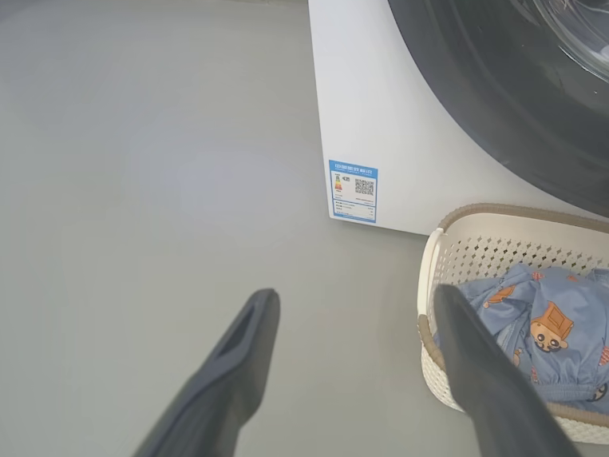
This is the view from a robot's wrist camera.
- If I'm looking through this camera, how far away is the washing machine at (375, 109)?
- Approx. 41.8 cm
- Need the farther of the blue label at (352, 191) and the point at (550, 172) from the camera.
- The blue label at (352, 191)
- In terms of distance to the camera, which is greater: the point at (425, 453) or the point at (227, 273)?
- The point at (227, 273)
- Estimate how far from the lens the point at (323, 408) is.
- Approx. 44.7 cm
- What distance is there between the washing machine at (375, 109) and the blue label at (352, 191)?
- Approx. 13.9 cm
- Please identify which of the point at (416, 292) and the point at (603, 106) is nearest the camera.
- The point at (603, 106)
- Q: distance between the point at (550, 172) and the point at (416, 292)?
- Approx. 23.6 cm
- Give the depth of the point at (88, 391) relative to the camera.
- Approx. 49.6 cm
